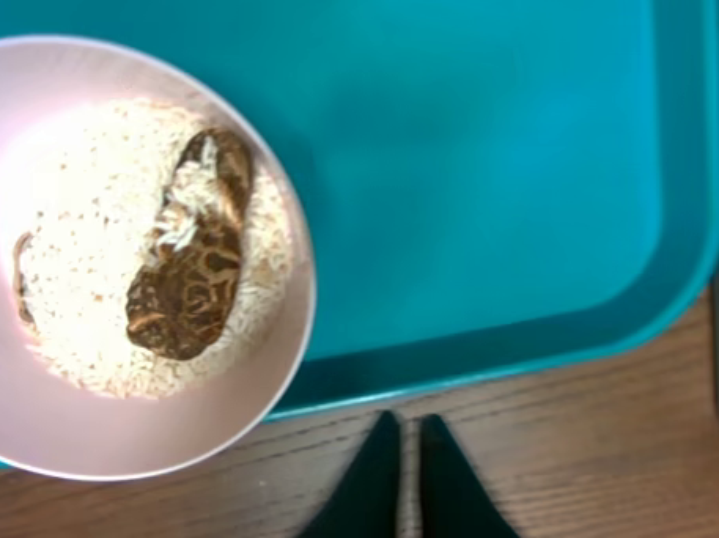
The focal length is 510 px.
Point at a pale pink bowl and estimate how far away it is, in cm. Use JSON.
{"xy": [66, 433], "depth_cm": 15.3}
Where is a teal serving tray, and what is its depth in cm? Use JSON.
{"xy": [485, 107], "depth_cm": 17.7}
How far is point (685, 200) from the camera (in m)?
0.181
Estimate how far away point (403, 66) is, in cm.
17.2
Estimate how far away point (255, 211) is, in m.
0.164
